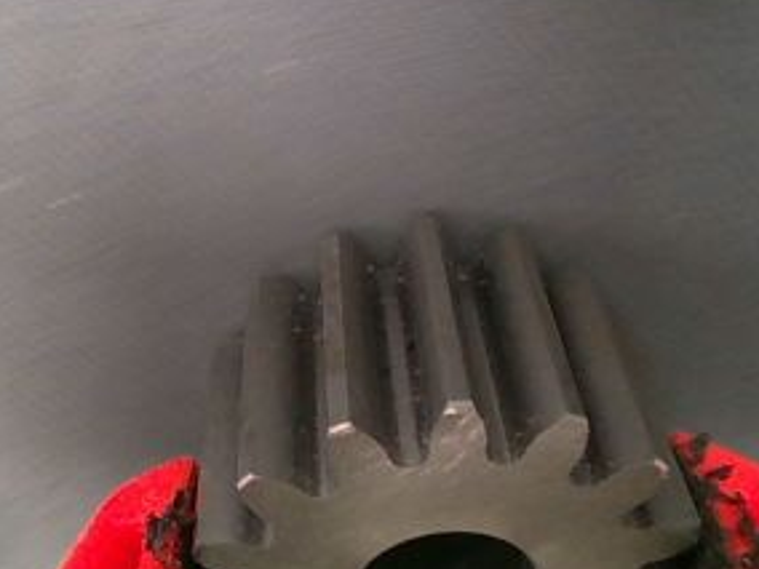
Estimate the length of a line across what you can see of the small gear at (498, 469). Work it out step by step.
True size ≈ 3.7 cm
Edge pixels: (202, 478), (667, 465)
Apparent size = √((667 − 202)² + (478 − 465)²) = 465 px
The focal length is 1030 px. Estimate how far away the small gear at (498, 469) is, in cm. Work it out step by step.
Distance = focal length × true size / apparent size = 1030 × 3.7 / 465 = 8.2 cm
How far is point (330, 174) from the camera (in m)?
0.094
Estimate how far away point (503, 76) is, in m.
0.090
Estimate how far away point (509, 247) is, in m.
0.095
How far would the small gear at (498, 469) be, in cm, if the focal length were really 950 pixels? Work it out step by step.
Distance = focal length × true size / apparent size = 950 × 3.7 / 465 = 7.6 cm
